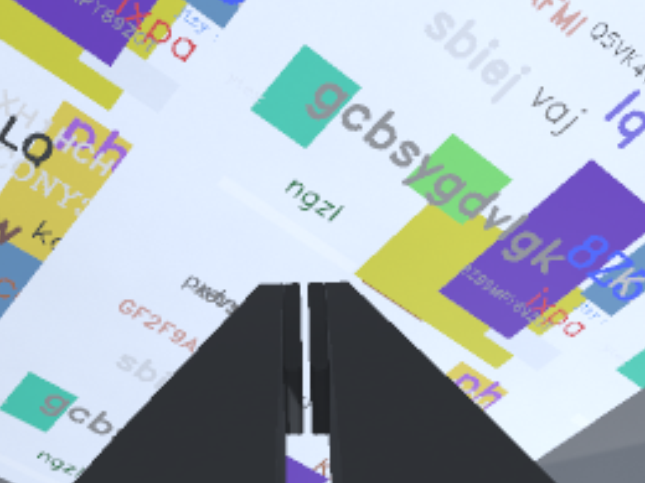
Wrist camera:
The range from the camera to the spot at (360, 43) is fourteen centimetres.
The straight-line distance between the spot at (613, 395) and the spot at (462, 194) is seven centimetres.
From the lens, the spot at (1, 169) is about fifteen centimetres away.
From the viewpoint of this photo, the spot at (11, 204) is sixteen centimetres away.
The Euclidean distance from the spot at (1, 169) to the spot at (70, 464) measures nine centimetres.
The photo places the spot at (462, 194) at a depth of sixteen centimetres.
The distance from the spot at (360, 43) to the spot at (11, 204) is eight centimetres.
